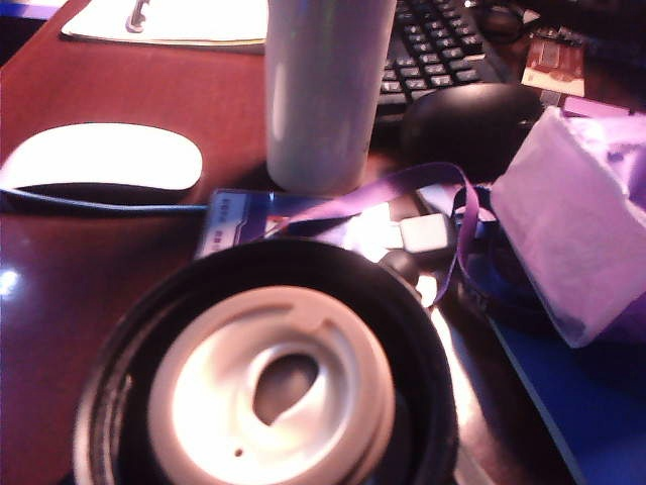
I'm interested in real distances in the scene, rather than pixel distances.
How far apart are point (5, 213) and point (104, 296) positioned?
89 mm

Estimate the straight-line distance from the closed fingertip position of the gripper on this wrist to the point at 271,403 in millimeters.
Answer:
19

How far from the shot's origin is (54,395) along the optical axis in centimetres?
18.5

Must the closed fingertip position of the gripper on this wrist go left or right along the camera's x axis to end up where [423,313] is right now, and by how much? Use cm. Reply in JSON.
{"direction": "right", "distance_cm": 2.6}

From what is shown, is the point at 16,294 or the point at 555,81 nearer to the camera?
the point at 16,294

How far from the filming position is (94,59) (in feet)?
1.277

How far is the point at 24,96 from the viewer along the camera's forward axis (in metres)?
0.341

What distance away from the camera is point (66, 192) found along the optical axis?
0.851 feet

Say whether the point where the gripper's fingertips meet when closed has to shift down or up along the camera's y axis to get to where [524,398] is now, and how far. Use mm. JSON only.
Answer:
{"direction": "down", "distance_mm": 32}

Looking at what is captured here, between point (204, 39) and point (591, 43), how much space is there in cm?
40.0

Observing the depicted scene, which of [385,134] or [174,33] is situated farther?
[174,33]

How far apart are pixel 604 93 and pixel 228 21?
36.6 cm

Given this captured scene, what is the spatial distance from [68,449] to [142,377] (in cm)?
12.4

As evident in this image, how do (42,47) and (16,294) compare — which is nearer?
(16,294)

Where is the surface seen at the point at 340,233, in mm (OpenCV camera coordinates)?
(7, -4, 260)

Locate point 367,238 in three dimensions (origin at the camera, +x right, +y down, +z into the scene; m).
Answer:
(0.022, -0.001, 0.258)

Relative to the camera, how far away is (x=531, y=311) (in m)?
0.218

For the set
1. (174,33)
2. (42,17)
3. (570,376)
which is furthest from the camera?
(42,17)

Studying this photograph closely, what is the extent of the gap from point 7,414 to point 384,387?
173 mm

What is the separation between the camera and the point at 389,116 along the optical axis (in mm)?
321

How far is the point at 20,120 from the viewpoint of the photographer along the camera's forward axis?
31.9 cm

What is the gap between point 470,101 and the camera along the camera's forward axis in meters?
0.296

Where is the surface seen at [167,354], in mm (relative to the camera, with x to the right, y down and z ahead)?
(-28, 20, 80)

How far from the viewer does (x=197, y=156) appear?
0.296 metres

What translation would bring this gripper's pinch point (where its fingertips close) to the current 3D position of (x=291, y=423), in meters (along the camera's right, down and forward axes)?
(0.003, -0.007, -0.020)

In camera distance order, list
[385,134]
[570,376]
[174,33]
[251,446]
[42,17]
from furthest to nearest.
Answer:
[42,17] → [174,33] → [385,134] → [570,376] → [251,446]
